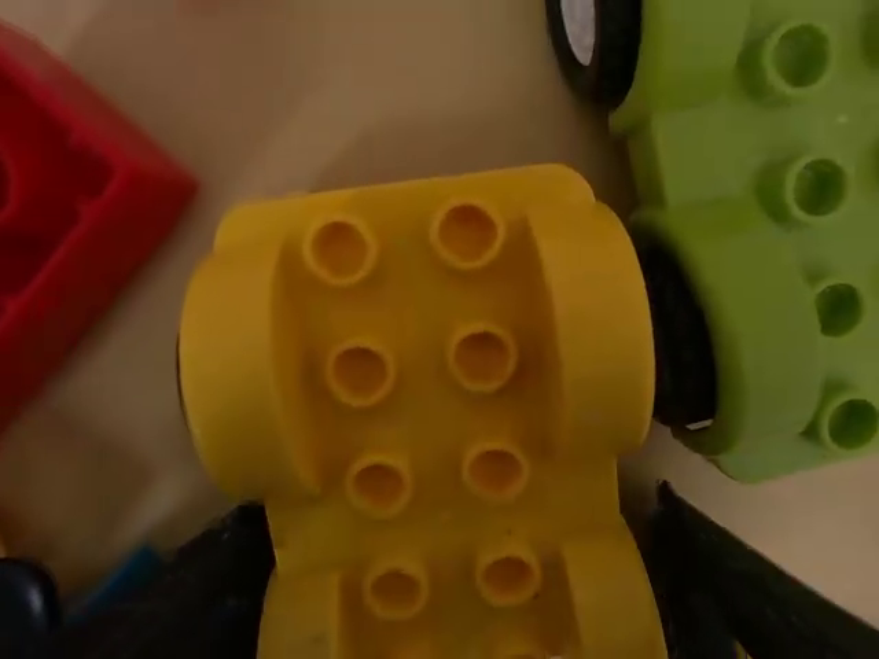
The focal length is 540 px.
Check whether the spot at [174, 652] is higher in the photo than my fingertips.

No

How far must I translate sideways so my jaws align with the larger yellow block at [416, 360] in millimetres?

Left by 5 mm

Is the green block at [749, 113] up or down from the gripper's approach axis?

Up

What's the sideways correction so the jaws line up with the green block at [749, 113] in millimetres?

Right by 40 mm

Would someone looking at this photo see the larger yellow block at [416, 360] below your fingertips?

No

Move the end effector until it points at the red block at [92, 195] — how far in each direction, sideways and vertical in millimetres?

Left by 49 mm, then up by 58 mm

